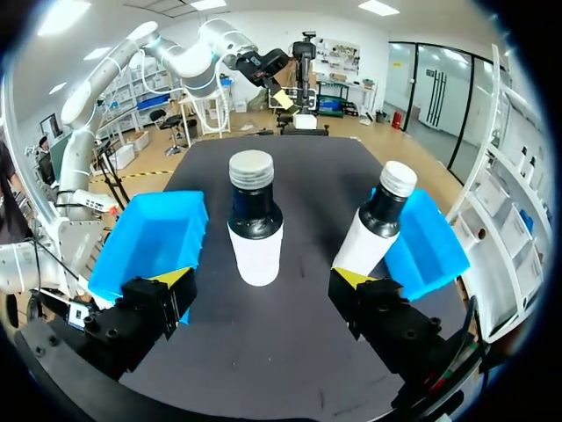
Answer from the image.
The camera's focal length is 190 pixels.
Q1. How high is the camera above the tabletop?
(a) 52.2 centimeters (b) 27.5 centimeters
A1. b

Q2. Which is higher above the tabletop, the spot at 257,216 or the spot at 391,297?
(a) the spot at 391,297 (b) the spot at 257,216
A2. a

